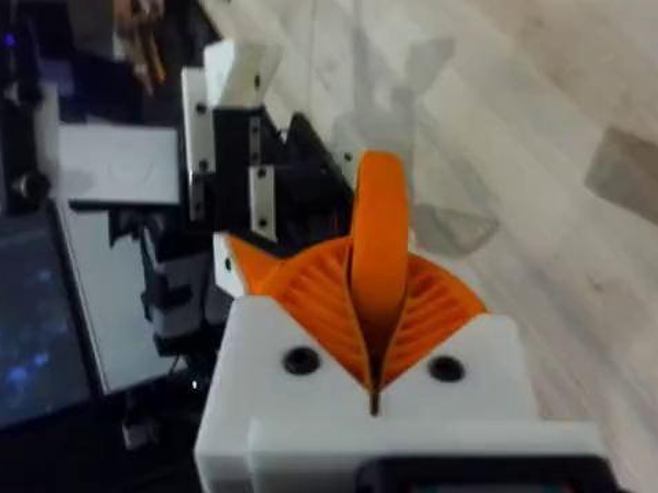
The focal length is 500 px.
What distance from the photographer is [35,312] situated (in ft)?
7.617

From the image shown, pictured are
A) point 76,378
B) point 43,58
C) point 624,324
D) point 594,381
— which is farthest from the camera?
point 76,378

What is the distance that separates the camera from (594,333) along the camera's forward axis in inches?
12.74

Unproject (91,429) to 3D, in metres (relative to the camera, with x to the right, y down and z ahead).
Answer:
(-0.879, 0.679, 1.931)

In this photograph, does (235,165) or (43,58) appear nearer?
(235,165)

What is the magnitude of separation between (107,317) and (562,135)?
2.208 meters

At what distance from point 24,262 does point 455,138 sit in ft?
8.287

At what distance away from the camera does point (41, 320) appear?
91.02 inches

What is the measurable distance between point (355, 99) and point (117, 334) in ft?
6.450

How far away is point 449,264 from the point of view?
0.437 meters

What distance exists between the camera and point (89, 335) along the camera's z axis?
2189 millimetres

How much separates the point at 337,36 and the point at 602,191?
1.076 feet

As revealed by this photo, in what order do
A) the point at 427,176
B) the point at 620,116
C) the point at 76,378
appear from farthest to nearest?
the point at 76,378 → the point at 427,176 → the point at 620,116

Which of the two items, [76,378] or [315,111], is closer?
[315,111]

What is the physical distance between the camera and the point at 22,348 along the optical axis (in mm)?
2237

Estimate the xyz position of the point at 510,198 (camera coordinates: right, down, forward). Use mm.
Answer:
(134, -36, 364)

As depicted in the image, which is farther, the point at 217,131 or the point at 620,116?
the point at 217,131

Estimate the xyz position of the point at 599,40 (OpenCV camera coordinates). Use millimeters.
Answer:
(158, -121, 283)

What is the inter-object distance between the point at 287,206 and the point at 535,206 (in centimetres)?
27.2

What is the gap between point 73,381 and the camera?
2.222 meters

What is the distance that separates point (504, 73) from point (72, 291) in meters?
2.354

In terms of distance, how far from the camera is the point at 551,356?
1.176 ft

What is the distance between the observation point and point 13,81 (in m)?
0.359
